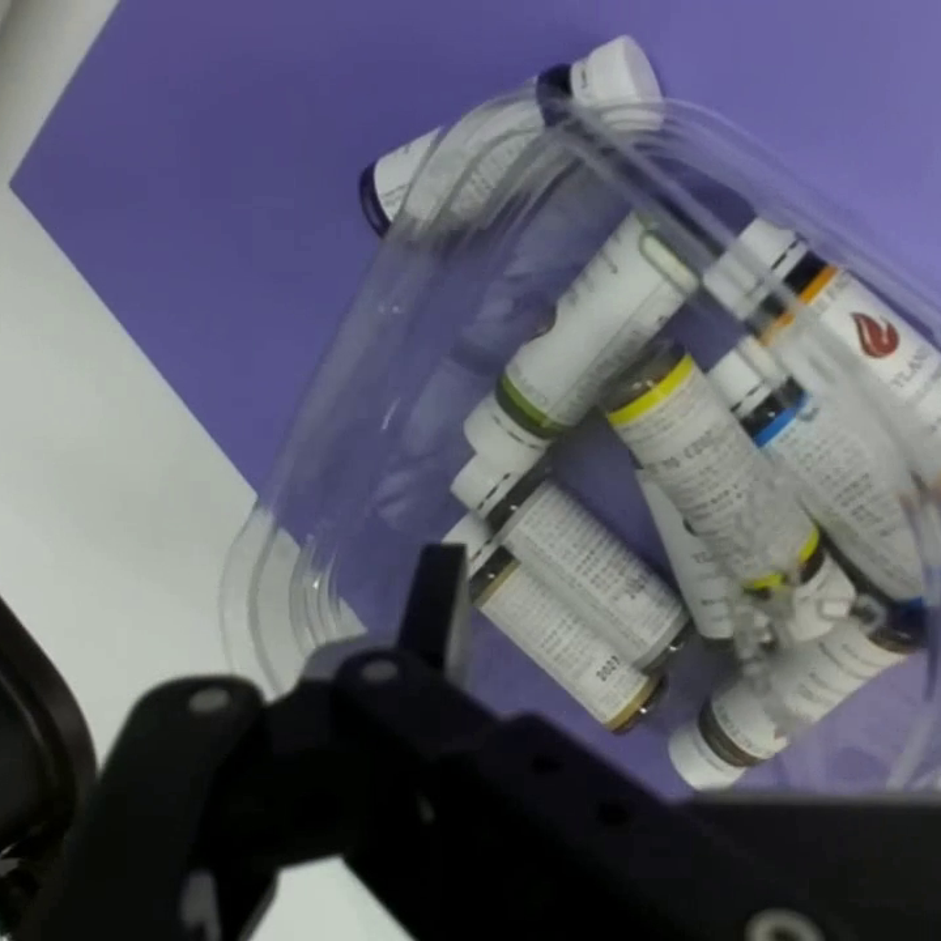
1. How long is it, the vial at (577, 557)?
7.7 centimetres.
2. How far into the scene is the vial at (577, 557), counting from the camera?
26.6 centimetres.
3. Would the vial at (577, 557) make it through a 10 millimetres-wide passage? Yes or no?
No.
